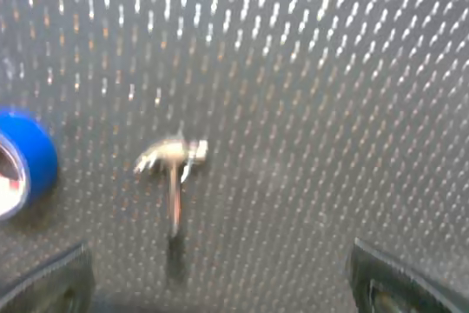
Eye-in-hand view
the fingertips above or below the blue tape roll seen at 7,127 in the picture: below
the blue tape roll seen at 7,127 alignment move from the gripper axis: left 19.6 centimetres; down 2.1 centimetres
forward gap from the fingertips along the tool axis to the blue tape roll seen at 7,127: 16.0 centimetres
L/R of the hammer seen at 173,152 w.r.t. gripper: left
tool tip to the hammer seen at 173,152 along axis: 17.8 centimetres
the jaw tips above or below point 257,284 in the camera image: above
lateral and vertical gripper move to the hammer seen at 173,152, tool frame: left 5.2 centimetres; down 5.4 centimetres
